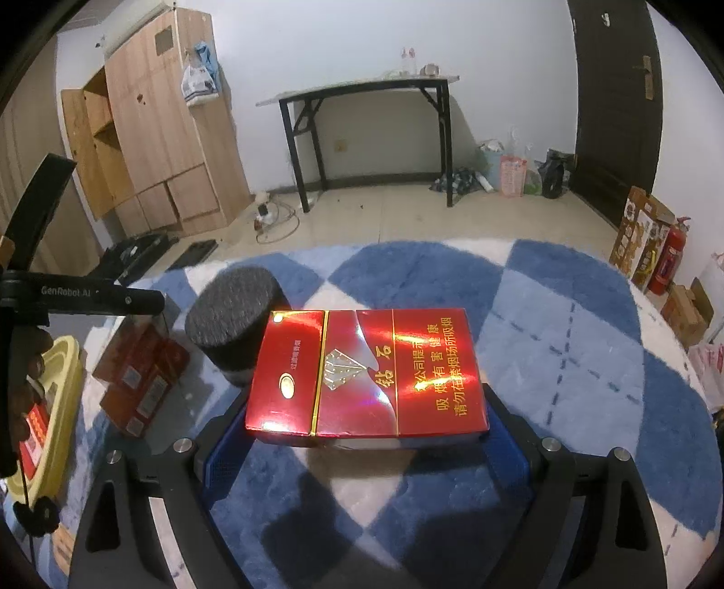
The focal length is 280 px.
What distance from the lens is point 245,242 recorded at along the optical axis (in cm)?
141.2

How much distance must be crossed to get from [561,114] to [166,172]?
2.521 meters

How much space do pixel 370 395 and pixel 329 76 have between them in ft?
6.015

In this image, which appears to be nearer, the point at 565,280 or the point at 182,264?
the point at 565,280

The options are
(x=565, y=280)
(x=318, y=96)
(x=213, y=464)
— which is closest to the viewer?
(x=213, y=464)

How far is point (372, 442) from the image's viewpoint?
8.2cm

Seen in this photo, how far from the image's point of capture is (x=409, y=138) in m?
1.548

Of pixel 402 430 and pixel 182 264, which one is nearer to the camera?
pixel 402 430

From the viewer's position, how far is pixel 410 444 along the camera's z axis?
83 millimetres

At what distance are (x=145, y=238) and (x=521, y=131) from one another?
2.550 metres

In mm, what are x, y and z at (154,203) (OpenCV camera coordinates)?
(-1412, -635, 1451)

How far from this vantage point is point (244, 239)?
1444mm

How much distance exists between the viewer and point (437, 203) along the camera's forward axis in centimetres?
144.1

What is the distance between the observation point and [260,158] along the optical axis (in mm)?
1714

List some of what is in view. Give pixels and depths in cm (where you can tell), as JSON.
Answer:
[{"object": "yellow basin", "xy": [58, 409]}, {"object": "black foam cylinder", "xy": [235, 313]}, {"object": "bright red cigarette pack", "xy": [367, 377], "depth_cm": 9.2}, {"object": "black table", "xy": [362, 87], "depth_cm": 113.6}]

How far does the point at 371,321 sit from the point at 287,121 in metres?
1.506

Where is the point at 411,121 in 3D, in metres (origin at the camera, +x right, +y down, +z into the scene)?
(0.290, -1.063, 1.471)

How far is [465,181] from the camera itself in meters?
1.517
